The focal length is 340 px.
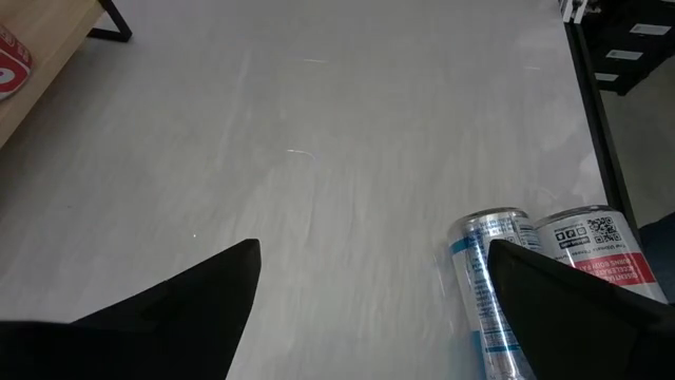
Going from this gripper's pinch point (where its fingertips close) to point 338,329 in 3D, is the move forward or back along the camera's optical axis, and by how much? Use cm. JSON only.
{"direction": "forward", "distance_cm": 11.3}

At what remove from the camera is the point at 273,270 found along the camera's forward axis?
23.9 cm

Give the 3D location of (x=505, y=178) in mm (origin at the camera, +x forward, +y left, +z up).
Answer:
(275, -134, 12)

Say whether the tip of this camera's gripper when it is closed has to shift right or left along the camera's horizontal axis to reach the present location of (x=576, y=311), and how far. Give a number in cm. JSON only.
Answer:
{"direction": "right", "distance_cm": 3.9}

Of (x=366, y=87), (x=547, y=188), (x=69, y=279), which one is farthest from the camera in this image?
(x=366, y=87)

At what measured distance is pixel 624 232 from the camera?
0.639ft

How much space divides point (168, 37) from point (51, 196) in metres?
0.18

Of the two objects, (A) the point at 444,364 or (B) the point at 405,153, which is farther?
(B) the point at 405,153

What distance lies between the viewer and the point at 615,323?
0.06m

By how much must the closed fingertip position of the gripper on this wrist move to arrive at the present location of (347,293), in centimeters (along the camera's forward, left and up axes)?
(12.4, 0.5, -4.9)

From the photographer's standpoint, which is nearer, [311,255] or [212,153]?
[311,255]

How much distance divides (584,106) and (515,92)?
63 millimetres

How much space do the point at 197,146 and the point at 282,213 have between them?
0.312 ft

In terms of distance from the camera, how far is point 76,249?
24.1 cm

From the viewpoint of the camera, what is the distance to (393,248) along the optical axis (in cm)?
24.8

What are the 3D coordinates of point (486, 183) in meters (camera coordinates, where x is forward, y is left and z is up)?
(0.273, -0.117, 0.008)

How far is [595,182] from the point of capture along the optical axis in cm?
27.5

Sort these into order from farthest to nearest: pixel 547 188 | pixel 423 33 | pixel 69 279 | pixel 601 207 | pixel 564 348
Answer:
1. pixel 423 33
2. pixel 547 188
3. pixel 69 279
4. pixel 601 207
5. pixel 564 348

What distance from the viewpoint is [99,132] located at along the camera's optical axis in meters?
0.28

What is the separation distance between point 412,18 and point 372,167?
188mm

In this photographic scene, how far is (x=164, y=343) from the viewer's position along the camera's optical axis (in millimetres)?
59

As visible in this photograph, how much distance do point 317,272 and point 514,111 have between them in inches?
8.87

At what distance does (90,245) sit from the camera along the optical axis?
0.24 meters

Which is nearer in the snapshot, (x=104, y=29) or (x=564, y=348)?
(x=564, y=348)

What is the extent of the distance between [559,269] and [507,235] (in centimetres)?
12.5

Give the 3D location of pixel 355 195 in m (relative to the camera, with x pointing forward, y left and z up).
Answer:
(0.265, -0.012, -0.002)

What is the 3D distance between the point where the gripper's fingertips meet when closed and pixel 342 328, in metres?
0.13
